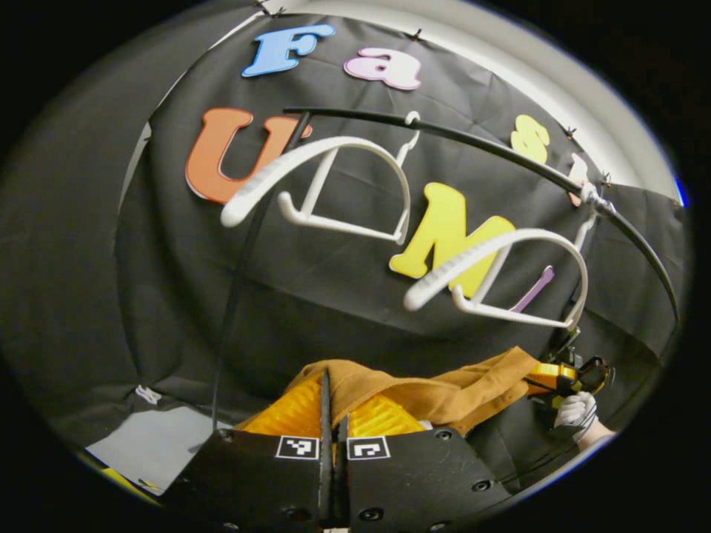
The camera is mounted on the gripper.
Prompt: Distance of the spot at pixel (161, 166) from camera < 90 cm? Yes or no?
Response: Yes

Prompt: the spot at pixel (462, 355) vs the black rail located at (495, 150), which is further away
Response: Probably the spot at pixel (462, 355).

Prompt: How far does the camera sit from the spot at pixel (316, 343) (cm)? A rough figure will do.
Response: That's 62 cm.

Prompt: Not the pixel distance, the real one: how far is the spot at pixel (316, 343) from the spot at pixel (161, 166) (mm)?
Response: It comes to 701 mm.

